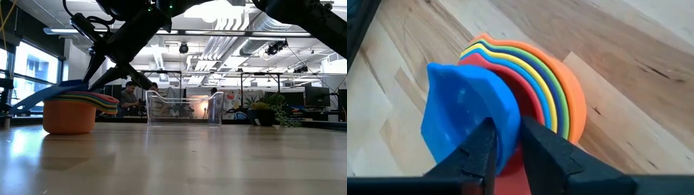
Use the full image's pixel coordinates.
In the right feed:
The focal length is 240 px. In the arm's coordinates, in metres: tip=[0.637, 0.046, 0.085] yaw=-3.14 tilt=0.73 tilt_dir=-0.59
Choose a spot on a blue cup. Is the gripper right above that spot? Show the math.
Blue cup: at (465, 111)
Where the gripper would land: (510, 126)
Offset right in the image ≈ -0.028 m
Offset up in the image ≈ 0.005 m
Image right, in the arm's axes = (cos(yaw), sin(yaw)) = (cos(-3.14), sin(-3.14)) = (-1.000, -0.002)
Image up, in the arm's axes = (-sin(yaw), cos(yaw)) = (0.002, -1.000)
Move = offset right · image right + offset up · image up = -0.028 · (-1.000, -0.002) + 0.005 · (0.002, -1.000) = (0.028, -0.005) m
Target = tip + move = (0.637, 0.046) + (0.028, -0.005) = (0.665, 0.041) m
Distance to move = √(0.028² + (-0.005)²) = 0.028 m
Lined up (within 0.02 m)? 0.028 ≥ 0.02, so no
